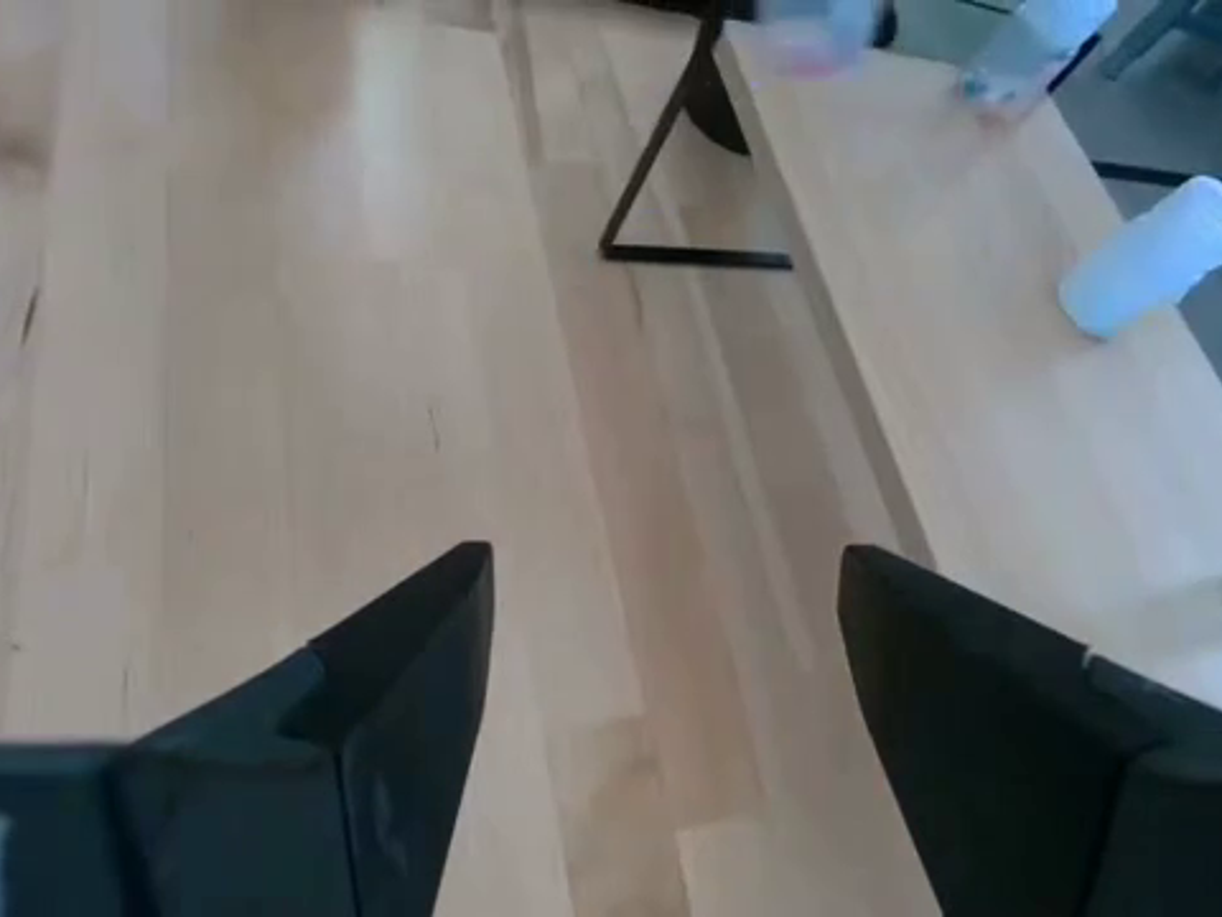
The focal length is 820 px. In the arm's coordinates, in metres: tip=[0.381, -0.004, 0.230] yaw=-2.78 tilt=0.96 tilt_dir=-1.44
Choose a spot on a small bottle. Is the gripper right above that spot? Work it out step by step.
Small bottle: pixel (1195, 230)
Spot straight below the gripper: (420, 827)
Gap right in the picture ≈ 0.231 m
Gap up in the picture ≈ 0.182 m
Picture right, in the arm's axes = (cos(yaw), sin(yaw)) = (cos(-2.78), sin(-2.78)) = (-0.935, -0.354)
Picture up, in the arm's axes = (-sin(yaw), cos(yaw)) = (0.354, -0.935)
Move = gap right × picture right + gap up × picture up = 0.231 × (-0.935, -0.354) + 0.182 × (0.354, -0.935) = (-0.152, -0.252) m
New position = tip + move = (0.381, -0.004) + (-0.152, -0.252) = (0.229, -0.256) m
Distance to move = √((-0.152)² + (-0.252)²) = 0.294 m
Lined up (within 0.02 m)? 0.294 ≥ 0.02, so no
